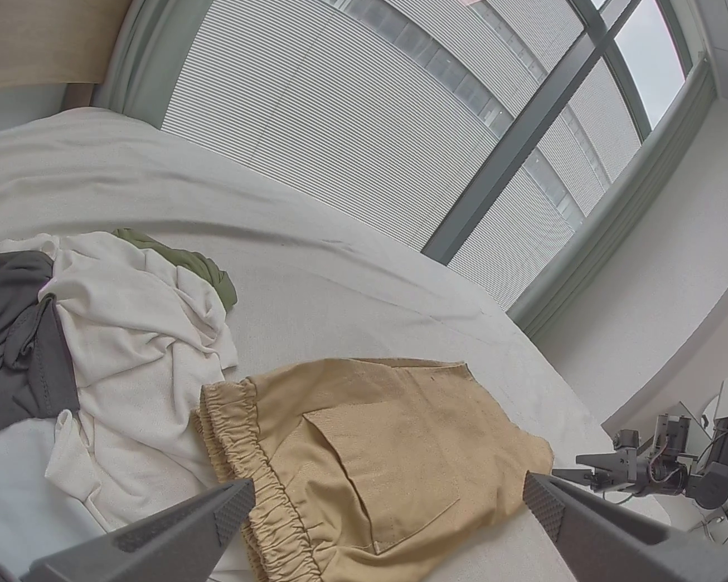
Estimate how far from the lens the spot at <124, 350> is. Reply in plain English.
It's roughly 15.9cm from the lens.
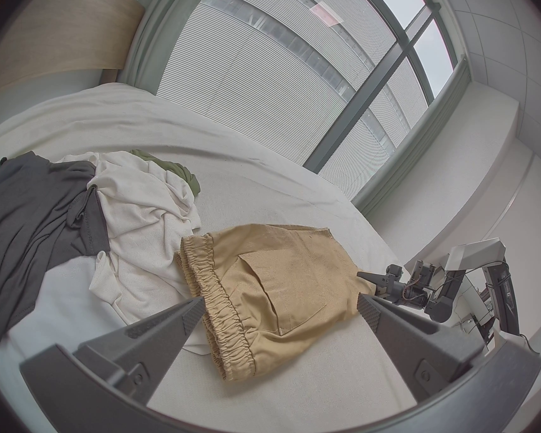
Estimate how far from the lens the spot at <214, 148> is. Reply in plain English.
It's roughly 53.6cm from the lens.
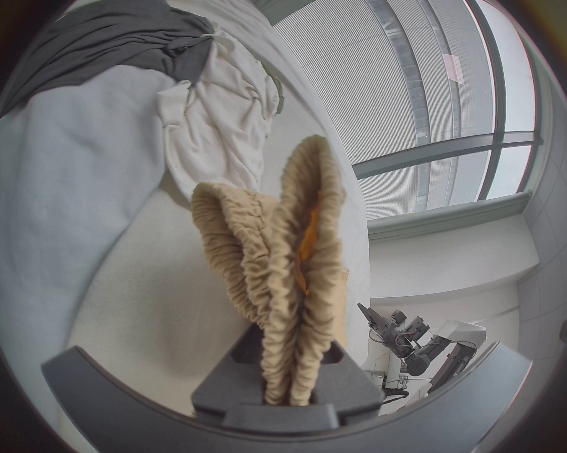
Estimate how far from the lens the spot at <388, 267> is. Reply in plain English.
It's roughly 166.5cm from the lens.
